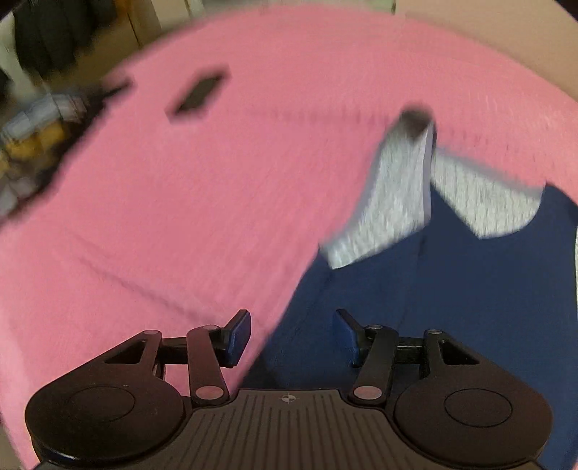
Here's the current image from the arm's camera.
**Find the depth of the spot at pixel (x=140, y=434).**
1.6 inches

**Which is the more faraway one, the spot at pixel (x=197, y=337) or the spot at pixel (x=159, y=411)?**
The spot at pixel (x=197, y=337)

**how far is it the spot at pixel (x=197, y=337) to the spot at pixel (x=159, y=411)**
1.7 inches

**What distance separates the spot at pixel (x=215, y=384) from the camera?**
2.5 inches

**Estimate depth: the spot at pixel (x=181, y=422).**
1.9 inches

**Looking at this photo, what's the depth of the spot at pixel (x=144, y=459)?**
1.4 inches

